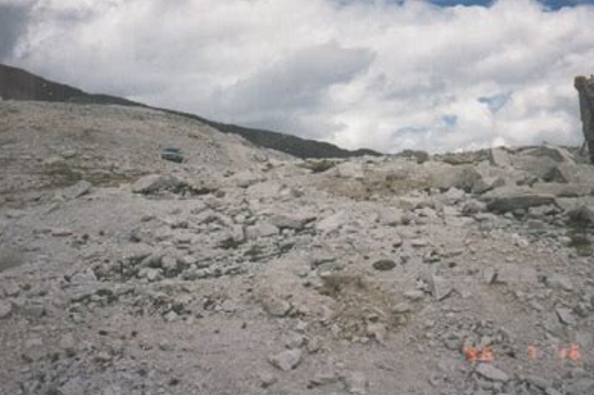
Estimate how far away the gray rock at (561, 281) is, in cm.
737.5
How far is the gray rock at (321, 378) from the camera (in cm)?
594.1
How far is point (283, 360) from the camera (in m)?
6.229
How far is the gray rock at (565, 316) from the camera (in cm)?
677.7
